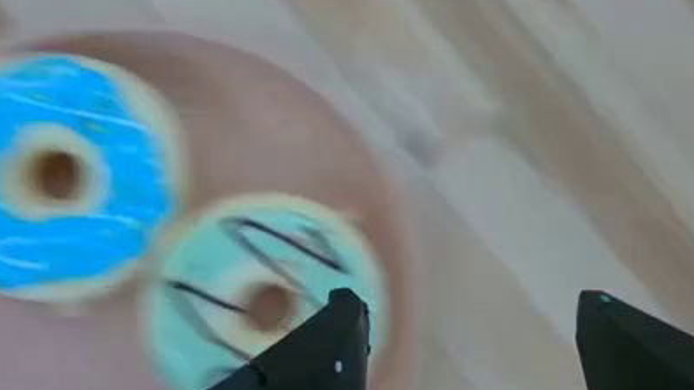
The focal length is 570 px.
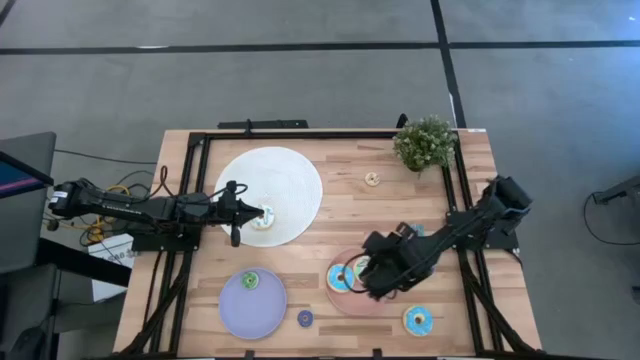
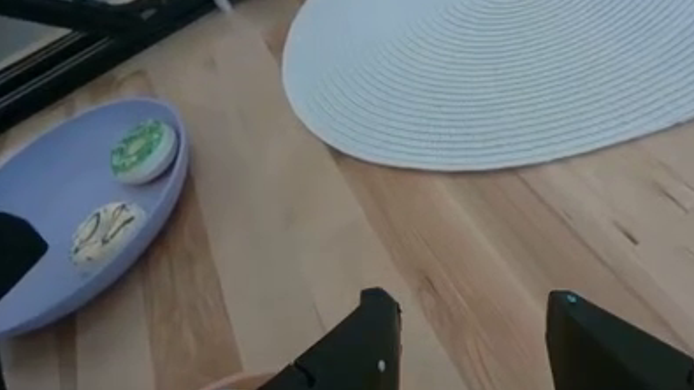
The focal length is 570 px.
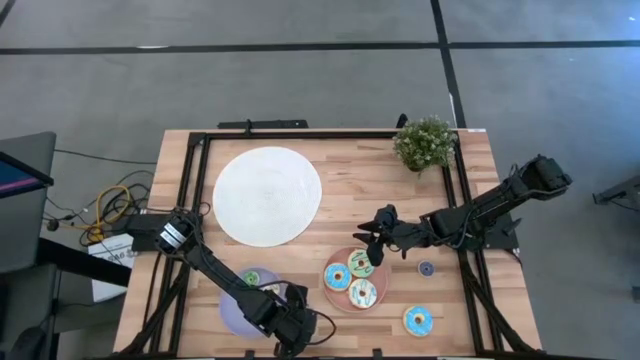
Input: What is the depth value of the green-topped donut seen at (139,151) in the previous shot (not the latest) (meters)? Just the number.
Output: 0.399
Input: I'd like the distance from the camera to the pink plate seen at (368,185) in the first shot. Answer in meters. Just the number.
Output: 0.235
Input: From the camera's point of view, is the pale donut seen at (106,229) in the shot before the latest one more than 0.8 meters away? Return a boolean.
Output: False
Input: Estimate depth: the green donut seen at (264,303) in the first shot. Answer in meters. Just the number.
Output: 0.191
